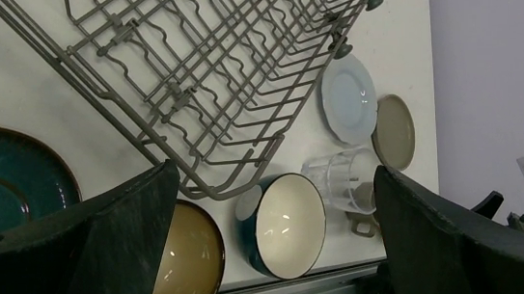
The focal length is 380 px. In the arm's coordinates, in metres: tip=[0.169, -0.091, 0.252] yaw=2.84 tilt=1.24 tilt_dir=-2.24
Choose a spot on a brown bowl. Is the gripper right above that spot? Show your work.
Brown bowl: pixel (189, 277)
Going straight down, the gripper lands at: (71, 183)
Error right in the image ≈ 0.100 m
Error up in the image ≈ -0.081 m
Image right, in the arm's axes = (cos(yaw), sin(yaw)) = (cos(2.84), sin(2.84)) = (-0.955, 0.297)
Image up, in the arm's axes = (-sin(yaw), cos(yaw)) = (-0.297, -0.955)
Move = error right · image right + error up · image up = 0.100 · (-0.955, 0.297) + (-0.081) · (-0.297, -0.955) = (-0.071, 0.107) m
New position = tip + move = (0.169, -0.091) + (-0.071, 0.107) = (0.098, 0.016) m
Distance to move = √((-0.071)² + 0.107²) = 0.128 m
Lined up (within 0.02 m)? 0.128 ≥ 0.02, so no
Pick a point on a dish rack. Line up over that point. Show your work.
Dish rack: pixel (196, 13)
Going straight down, the gripper lands at: (71, 183)
Error right in the image ≈ 0.104 m
Error up in the image ≈ 0.194 m
Image right, in the arm's axes = (cos(yaw), sin(yaw)) = (cos(2.84), sin(2.84)) = (-0.955, 0.297)
Image up, in the arm's axes = (-sin(yaw), cos(yaw)) = (-0.297, -0.955)
Move = error right · image right + error up · image up = 0.104 · (-0.955, 0.297) + 0.194 · (-0.297, -0.955) = (-0.157, -0.154) m
New position = tip + move = (0.169, -0.091) + (-0.157, -0.154) = (0.012, -0.245) m
Distance to move = √((-0.157)² + (-0.154)²) = 0.220 m
Lined up before the move (within 0.02 m)? 0.220 ≥ 0.02, so no
